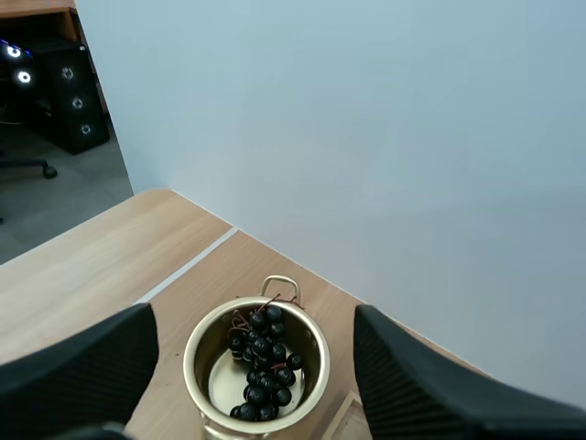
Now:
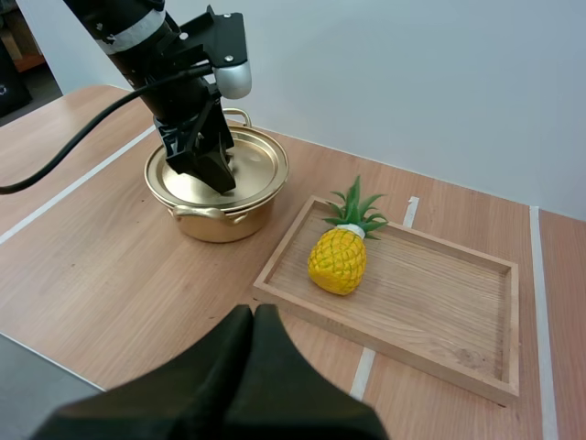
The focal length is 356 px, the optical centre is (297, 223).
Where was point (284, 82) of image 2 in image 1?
[343, 243]
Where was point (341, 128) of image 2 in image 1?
[396, 299]
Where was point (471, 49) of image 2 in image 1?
[559, 283]
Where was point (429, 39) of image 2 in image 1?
[511, 259]
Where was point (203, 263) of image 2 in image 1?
out of view
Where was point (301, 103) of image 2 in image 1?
[358, 265]
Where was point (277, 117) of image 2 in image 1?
[330, 267]
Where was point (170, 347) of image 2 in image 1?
out of view
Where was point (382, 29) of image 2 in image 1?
[458, 235]
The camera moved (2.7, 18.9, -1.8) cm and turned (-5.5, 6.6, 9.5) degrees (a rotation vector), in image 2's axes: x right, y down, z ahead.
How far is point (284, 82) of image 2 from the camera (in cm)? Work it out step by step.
Same point in image 1: (343, 243)
Lens distortion: small
Corrected for the turn = (343, 243) rotated by (5.5, -6.6, -9.5) degrees = (302, 204)
Parallax in y = 204 − 82 = 122 px
Pixels from centre = 204 − 223 = -19 px
Depth = (focal length × move down − pixels from centre × move ahead) ÷ parallax = (356 × 18.9 − (-19) × (-1.8)) ÷ 122 = (6728.4 − 34.2) ÷ 122 = 6694.2 ÷ 122 = 54.9 cm
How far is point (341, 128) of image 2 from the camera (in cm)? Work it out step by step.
Same point in image 1: (396, 299)
Lens distortion: small
Corrected for the turn = (396, 299) rotated by (5.5, -6.6, -9.5) degrees = (360, 249)
Parallax in y = 249 − 128 = 121 px
Pixels from centre = 249 − 223 = 26 px
Depth = (focal length × move down − pixels from centre × move ahead) ÷ parallax = (356 × 18.9 − 26 × (-1.8)) ÷ 121 = (6728.4 − (-46.8)) ÷ 121 = 6775.2 ÷ 121 = 56.0 cm
